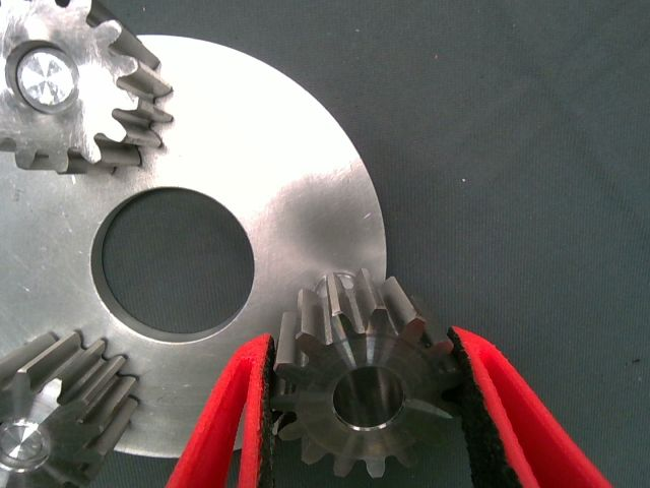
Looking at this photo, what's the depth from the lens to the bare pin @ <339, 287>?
The depth is 0.103m.

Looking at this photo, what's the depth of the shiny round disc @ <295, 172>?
The depth is 0.127m.

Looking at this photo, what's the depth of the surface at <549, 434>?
The depth is 0.065m.

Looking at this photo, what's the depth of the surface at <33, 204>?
The depth is 0.118m.

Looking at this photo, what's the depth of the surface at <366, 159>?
The depth is 0.132m.

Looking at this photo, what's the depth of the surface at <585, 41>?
The depth is 0.134m.

